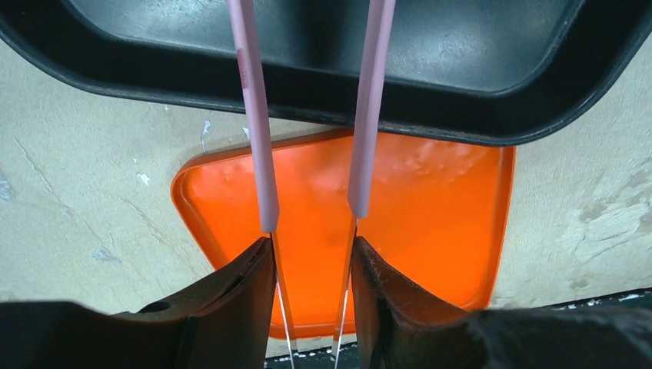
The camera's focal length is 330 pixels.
The sideways direction that takes the gripper toward the black tray at (503,65) is right.
Looking at the orange compartmented box at (433,226), you'd find the gripper off to the left in this shot.
the on-screen vertical direction for getting the black tray at (503,65) to the orange compartmented box at (433,226) is down
